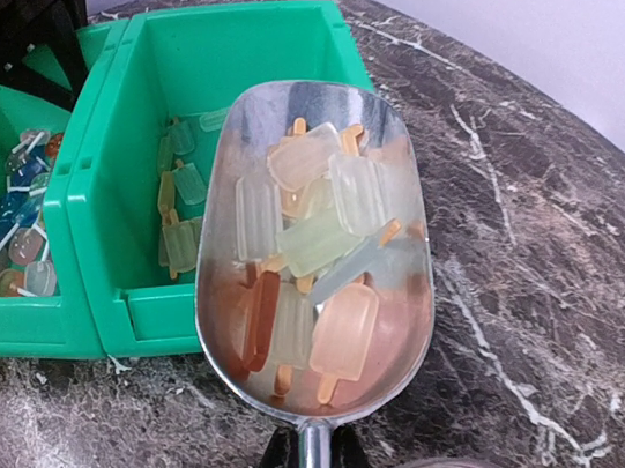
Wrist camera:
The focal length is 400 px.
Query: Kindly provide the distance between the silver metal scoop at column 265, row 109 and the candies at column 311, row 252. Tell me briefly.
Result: The distance is about 5.0 cm.
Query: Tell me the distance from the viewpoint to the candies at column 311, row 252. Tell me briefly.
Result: 10.2 cm, roughly.
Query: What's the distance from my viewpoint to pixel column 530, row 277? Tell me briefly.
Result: Pixel column 530, row 277 sits about 24.1 cm away.
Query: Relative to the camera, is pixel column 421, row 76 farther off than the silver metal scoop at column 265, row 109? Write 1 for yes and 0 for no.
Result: 1
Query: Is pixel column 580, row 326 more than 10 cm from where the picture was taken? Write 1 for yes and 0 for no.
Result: 1
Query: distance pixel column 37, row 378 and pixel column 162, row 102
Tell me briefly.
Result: They're about 18.0 cm apart.
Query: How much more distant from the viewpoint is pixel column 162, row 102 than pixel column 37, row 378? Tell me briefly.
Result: Approximately 6.4 cm.
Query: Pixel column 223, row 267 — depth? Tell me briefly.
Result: The depth is 9.7 cm.
